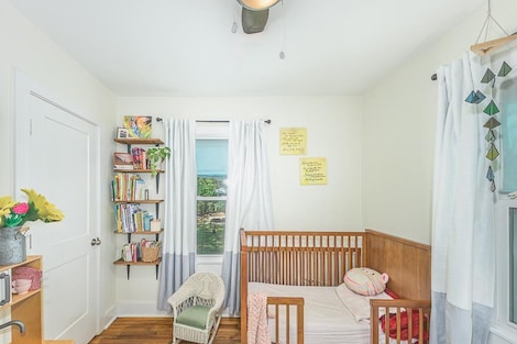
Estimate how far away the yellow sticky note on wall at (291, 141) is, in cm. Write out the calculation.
Edge pixels: (293, 127), (293, 155)
Physical span ≈ 31.8 cm
Span in the image = 155 - 127 = 28 px
Focal length ≈ 270 px
Distance from the camera = focal length * physical span / span in the image = 270 * 31.8 / 28 = 306.6 cm
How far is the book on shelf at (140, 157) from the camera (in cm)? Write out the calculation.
Edge pixels: (139, 147), (139, 169)
Physical span ≈ 24.3 cm
Span in the image = 169 - 147 = 22 px
Distance from the camera = focal length * physical span / span in the image = 270 * 24.3 / 22 = 298.2 cm
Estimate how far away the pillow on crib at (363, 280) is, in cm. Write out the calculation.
Edge pixels: (344, 275), (385, 288)
Physical span ≈ 38.1 cm
Span in the image = sqrt((385 - 344)^2 + (288 - 275)^2) = 43 px
Distance from the camera = focal length * physical span / span in the image = 270 * 38.1 / 43 = 239.2 cm
